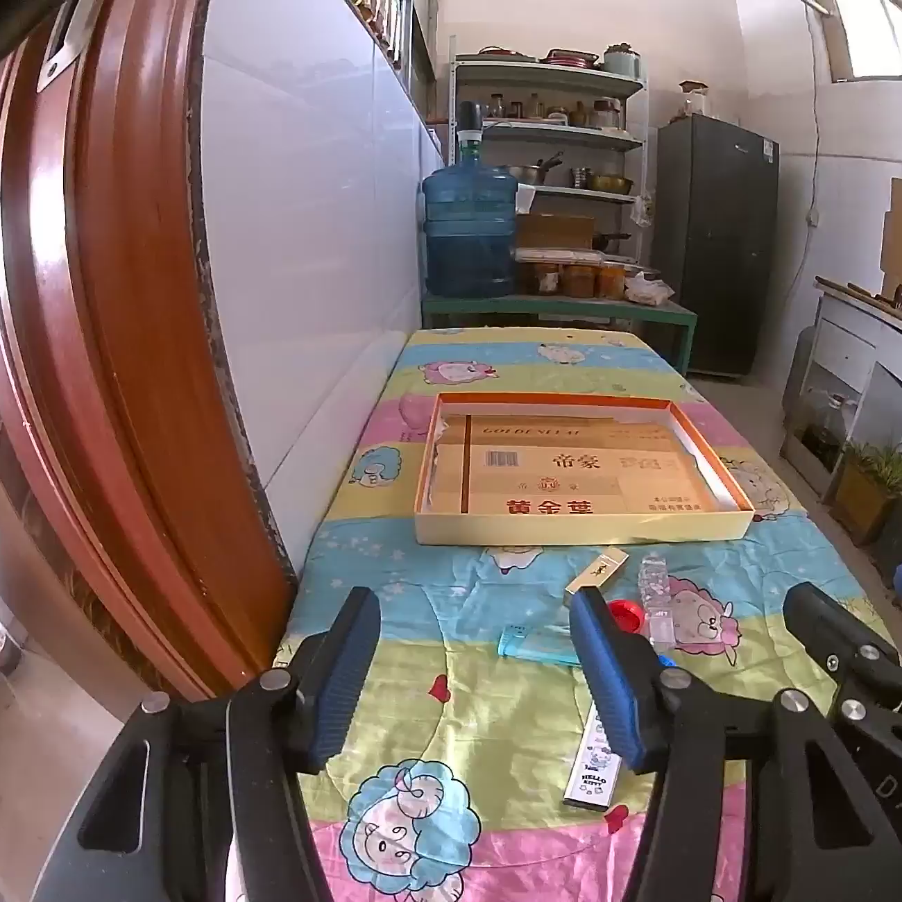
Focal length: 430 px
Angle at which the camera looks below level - 31°
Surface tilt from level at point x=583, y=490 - 5°
